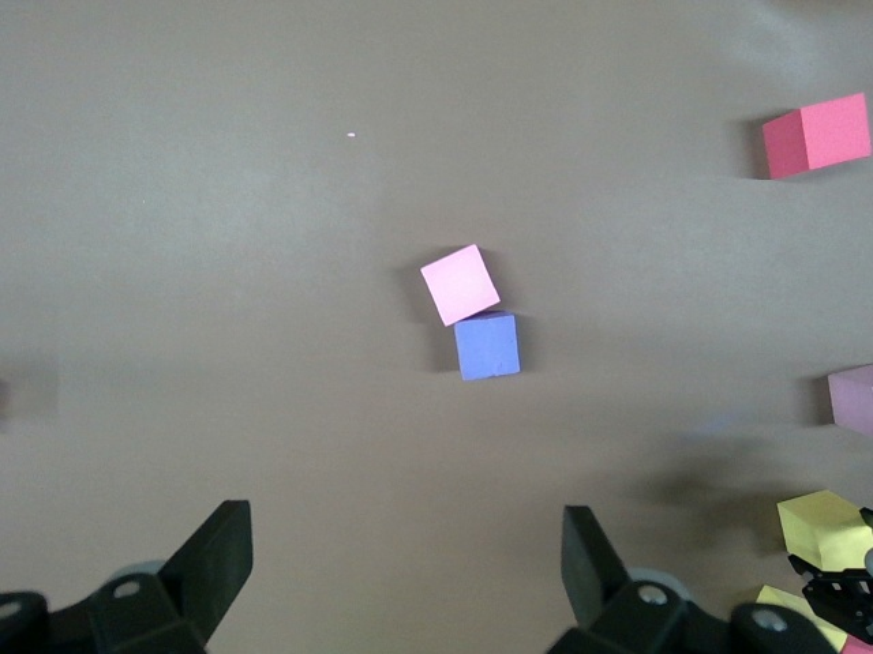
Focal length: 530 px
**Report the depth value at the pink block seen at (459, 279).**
51.8 cm

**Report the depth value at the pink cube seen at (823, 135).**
50.3 cm

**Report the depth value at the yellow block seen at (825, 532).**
55.4 cm

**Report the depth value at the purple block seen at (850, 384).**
56.5 cm

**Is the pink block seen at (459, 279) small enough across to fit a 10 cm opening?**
yes

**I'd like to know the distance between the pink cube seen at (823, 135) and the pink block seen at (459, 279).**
37.6 cm

